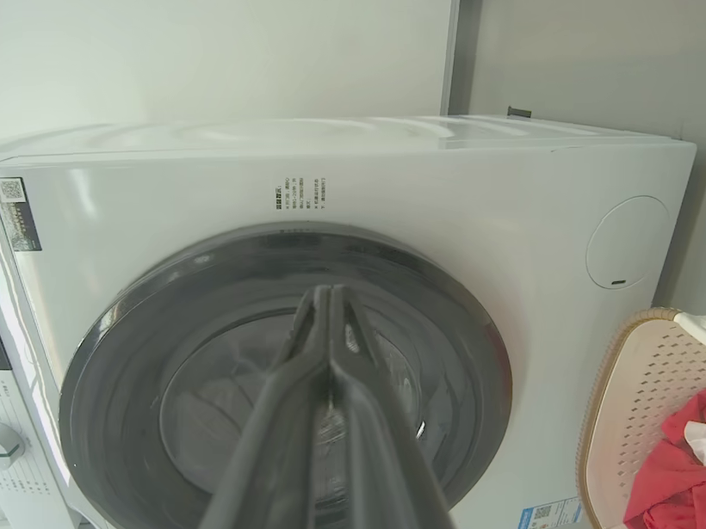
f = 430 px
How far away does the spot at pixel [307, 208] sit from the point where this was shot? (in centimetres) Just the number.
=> 40.1
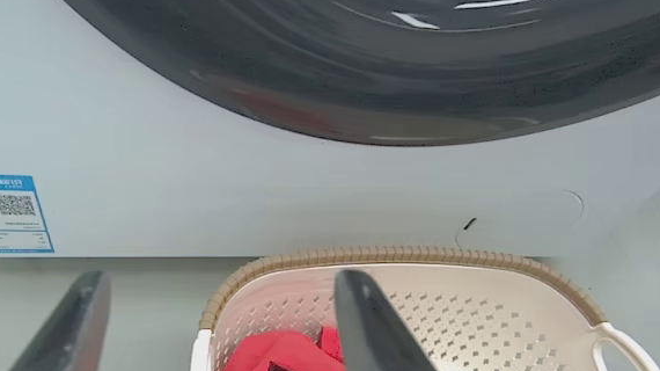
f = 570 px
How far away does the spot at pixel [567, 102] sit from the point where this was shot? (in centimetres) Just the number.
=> 36.9
